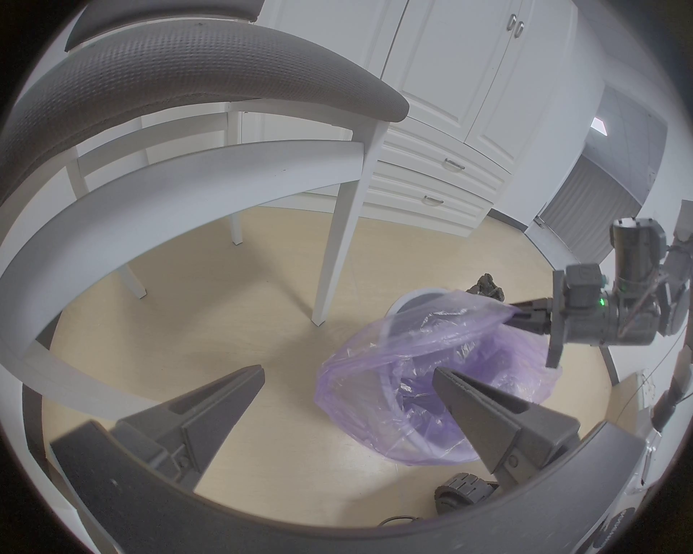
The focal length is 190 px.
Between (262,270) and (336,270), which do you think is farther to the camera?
(262,270)

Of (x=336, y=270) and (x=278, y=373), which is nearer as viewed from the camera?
(x=336, y=270)

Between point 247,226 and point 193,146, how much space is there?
357 mm

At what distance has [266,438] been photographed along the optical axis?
10.13 inches

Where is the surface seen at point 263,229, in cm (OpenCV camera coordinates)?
(-29.2, -17.0, 61.6)

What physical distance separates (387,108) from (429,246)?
0.789 meters

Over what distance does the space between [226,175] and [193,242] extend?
60.5cm

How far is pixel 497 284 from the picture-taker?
0.785 m

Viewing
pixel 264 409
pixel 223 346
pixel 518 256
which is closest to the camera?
pixel 264 409

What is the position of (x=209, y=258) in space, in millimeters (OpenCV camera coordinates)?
(-406, -56, 481)

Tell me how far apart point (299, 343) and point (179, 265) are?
42.3cm

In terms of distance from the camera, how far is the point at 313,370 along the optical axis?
1.213ft

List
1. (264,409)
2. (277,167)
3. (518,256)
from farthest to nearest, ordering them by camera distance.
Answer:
(518,256) → (264,409) → (277,167)

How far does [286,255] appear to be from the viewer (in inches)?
22.27

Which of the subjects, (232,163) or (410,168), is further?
(410,168)

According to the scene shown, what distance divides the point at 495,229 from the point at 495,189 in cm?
83.6

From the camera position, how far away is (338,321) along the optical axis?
46.3cm

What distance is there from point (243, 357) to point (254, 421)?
131 millimetres

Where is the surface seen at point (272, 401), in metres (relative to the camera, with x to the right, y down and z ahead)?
(-0.143, 0.242, 0.308)

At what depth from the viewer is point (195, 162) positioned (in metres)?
0.064

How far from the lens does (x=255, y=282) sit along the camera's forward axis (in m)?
0.473

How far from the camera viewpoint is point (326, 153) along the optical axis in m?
0.130

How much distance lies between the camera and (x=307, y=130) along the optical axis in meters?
0.499
